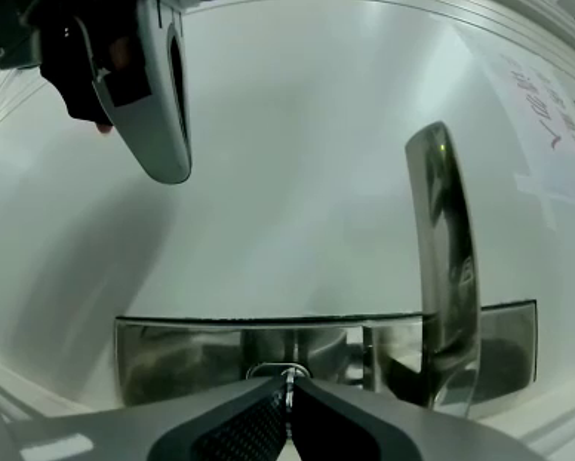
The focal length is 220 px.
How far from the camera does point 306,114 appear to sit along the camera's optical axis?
180mm

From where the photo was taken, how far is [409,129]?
16.9cm

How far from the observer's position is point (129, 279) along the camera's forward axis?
14.8cm

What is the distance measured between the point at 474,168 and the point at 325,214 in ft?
0.458

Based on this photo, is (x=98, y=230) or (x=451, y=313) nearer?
(x=451, y=313)

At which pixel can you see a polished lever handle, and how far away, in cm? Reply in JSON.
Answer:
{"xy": [440, 251], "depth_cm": 7.5}

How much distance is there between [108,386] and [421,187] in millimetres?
242

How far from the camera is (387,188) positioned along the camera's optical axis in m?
0.154

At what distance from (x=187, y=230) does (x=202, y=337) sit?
0.075 m

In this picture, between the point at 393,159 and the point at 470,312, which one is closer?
the point at 470,312

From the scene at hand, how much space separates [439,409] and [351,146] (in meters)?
0.172

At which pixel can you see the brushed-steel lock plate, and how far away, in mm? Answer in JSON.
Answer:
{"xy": [178, 355], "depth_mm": 123}

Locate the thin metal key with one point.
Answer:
(289, 375)

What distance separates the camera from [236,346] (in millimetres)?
119

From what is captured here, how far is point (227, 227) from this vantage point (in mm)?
154

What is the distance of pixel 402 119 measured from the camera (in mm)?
173

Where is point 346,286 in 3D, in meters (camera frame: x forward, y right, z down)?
(0.135, 0.037, 0.035)

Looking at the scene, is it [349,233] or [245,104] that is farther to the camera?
[245,104]

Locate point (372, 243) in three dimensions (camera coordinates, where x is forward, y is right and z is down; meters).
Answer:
(0.142, 0.056, 0.008)

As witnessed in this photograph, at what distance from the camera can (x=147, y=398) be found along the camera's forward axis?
0.383 feet
